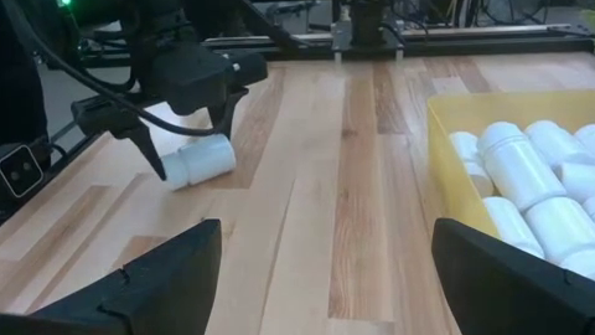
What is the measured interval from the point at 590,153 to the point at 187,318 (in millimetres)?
405

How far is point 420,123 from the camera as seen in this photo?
0.50 m

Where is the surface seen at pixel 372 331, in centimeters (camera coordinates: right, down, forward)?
(4.8, 10.6, 26.0)

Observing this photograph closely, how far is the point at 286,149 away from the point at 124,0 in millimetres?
226

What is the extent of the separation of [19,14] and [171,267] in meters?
0.29

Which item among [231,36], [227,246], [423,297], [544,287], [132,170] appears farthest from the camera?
[231,36]

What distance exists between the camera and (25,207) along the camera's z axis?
397 millimetres

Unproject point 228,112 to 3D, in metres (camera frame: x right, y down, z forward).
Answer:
(-0.071, -0.057, 0.413)

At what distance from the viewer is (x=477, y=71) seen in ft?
2.07

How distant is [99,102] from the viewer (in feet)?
1.07

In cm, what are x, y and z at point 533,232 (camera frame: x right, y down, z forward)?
(16.8, 4.6, 28.8)

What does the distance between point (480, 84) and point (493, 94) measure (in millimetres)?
212

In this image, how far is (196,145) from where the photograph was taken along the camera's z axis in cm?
41.4

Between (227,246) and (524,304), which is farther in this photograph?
(227,246)

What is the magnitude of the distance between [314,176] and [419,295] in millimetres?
169

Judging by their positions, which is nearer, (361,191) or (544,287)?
(544,287)

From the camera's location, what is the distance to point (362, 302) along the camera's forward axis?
28.0cm

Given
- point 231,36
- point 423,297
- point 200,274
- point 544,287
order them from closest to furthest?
point 544,287 → point 200,274 → point 423,297 → point 231,36

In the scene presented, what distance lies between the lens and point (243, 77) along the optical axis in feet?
1.28

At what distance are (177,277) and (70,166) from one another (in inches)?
17.93

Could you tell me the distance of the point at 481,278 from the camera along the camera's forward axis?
0.08 meters

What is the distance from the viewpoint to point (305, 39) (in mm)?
766

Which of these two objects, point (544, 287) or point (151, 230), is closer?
point (544, 287)
